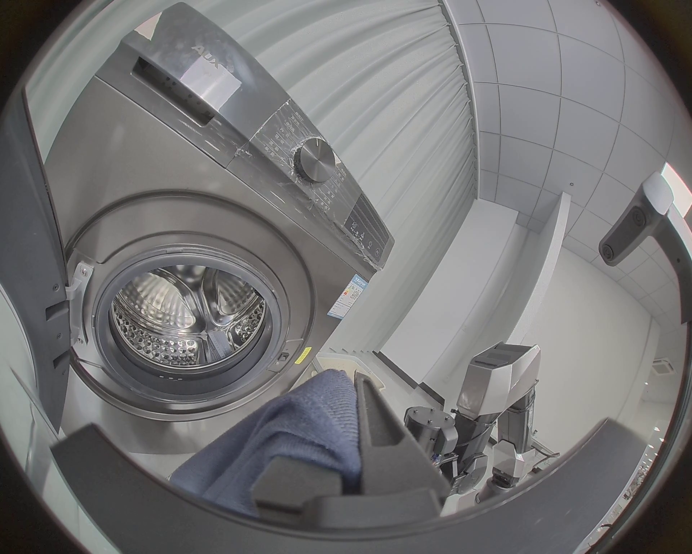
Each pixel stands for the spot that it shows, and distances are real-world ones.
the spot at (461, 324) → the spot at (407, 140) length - 219 centimetres
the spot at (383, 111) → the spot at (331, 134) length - 40 centimetres
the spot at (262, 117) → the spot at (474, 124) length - 257 centimetres
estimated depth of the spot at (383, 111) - 85 centimetres
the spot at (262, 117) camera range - 17 centimetres
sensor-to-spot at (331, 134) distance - 76 centimetres
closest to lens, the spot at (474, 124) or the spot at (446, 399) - The spot at (474, 124)
